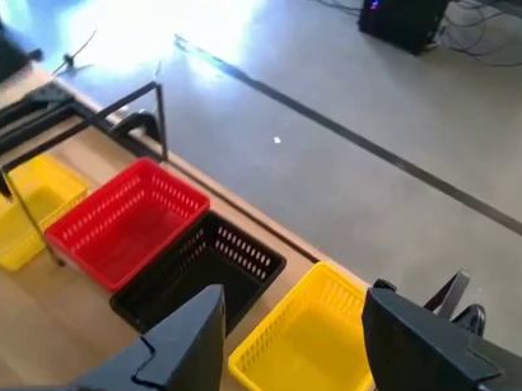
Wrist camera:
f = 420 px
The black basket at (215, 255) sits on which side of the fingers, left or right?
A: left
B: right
A
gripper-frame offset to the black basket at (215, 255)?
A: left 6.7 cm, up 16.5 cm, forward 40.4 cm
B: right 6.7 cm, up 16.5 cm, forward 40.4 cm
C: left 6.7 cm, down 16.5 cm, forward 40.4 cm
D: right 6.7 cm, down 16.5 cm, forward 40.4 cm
C
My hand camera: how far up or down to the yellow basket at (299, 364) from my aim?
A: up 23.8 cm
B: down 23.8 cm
B
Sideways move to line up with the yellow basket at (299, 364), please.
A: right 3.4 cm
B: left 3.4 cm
A
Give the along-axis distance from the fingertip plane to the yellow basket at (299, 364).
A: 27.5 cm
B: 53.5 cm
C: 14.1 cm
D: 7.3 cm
A
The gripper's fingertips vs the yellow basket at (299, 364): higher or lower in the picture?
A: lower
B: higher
B
